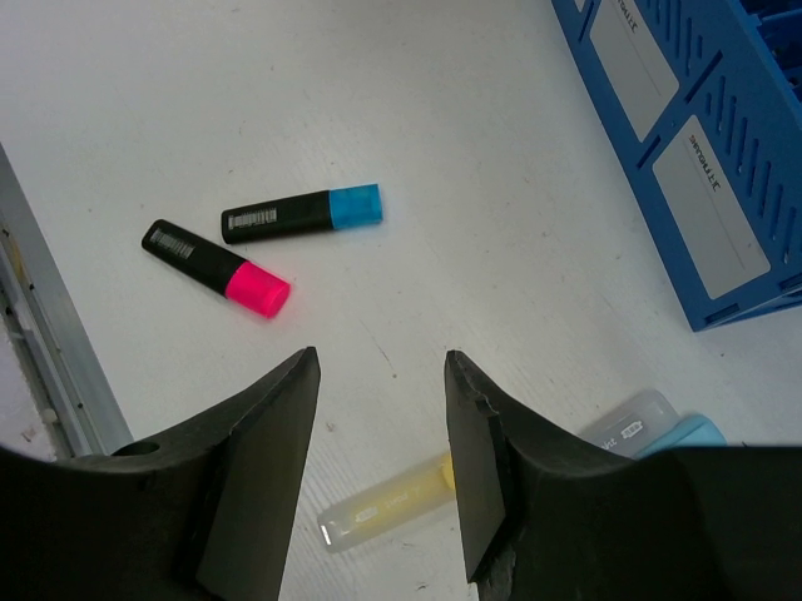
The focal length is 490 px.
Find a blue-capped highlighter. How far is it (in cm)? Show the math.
Location: (348, 207)
Edge pixels: (222, 225), (380, 203)
Apparent span = √((380 − 222)² + (225 − 203)²) = 160 px
True span ≈ 10.4 cm
Depth = focal length × true span / apparent span = 490 × 10.4 / 160 = 31.9 cm
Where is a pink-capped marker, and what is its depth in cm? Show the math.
Location: (213, 266)
Edge pixels: (206, 285), (225, 250)
Apparent span = √((225 − 206)² + (285 − 250)²) = 40 px
True span ≈ 2.5 cm
Depth = focal length × true span / apparent span = 490 × 2.5 / 40 = 30.6 cm
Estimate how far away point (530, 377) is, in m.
0.29
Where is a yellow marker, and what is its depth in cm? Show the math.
Location: (424, 487)
Edge pixels: (380, 483), (399, 524)
Apparent span = √((399 − 380)² + (524 − 483)²) = 45 px
True span ≈ 2.4 cm
Depth = focal length × true span / apparent span = 490 × 2.4 / 45 = 26.1 cm
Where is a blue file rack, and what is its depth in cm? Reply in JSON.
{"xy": [694, 80], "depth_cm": 23.6}
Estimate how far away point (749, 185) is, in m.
0.22
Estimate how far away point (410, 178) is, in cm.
33.2
